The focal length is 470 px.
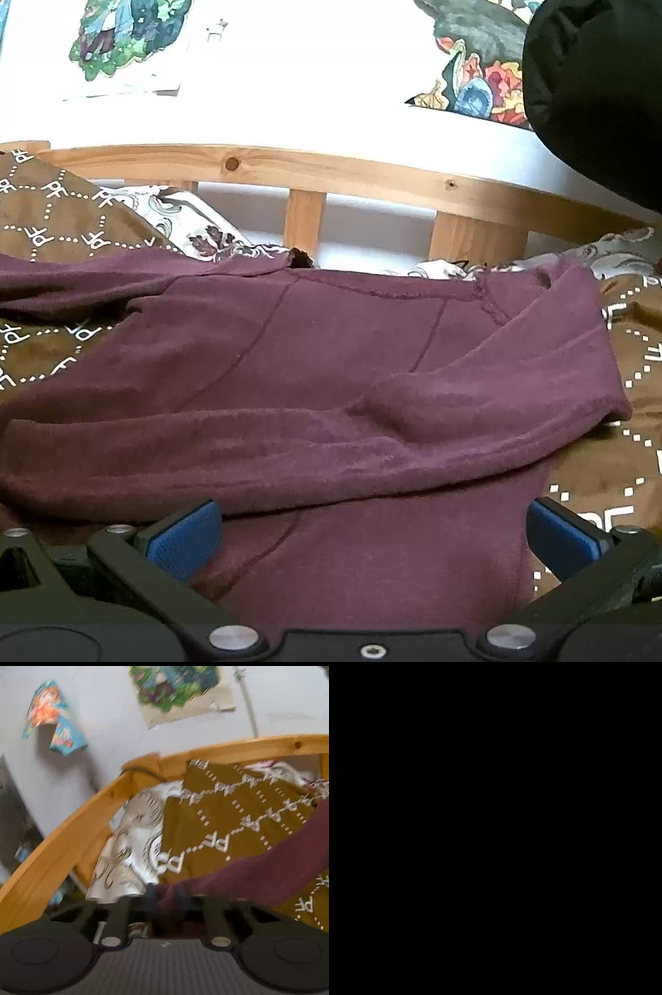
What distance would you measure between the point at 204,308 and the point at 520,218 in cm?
39.0

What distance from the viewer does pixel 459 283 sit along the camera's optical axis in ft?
1.277

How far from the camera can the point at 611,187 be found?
1.141 feet

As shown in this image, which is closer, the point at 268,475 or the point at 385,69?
the point at 268,475

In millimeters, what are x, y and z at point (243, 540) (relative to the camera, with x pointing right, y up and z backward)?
(-41, -93, -197)

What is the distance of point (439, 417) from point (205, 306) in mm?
222

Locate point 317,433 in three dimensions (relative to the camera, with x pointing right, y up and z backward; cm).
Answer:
(-0.9, -6.1, -27.9)

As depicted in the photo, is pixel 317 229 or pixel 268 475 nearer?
pixel 268 475

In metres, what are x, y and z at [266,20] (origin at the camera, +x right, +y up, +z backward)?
(-0.105, 0.467, -0.591)

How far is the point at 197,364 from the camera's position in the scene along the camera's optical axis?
1.114 ft

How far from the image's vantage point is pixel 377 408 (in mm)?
294

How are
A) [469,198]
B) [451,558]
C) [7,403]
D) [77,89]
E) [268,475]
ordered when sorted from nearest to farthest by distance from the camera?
[451,558], [268,475], [7,403], [469,198], [77,89]

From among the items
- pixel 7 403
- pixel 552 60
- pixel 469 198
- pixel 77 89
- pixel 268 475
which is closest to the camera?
pixel 268 475

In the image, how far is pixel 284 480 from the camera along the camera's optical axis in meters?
0.220

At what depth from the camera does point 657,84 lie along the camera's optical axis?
246mm

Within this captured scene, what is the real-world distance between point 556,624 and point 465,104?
2.137ft

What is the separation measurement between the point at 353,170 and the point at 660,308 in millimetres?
395

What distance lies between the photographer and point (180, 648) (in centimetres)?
4.8

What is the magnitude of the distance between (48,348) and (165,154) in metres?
0.360

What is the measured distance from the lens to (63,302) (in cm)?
37.9

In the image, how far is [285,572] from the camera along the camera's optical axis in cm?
17.8

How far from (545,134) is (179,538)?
1.289 ft

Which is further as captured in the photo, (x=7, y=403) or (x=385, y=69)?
(x=385, y=69)
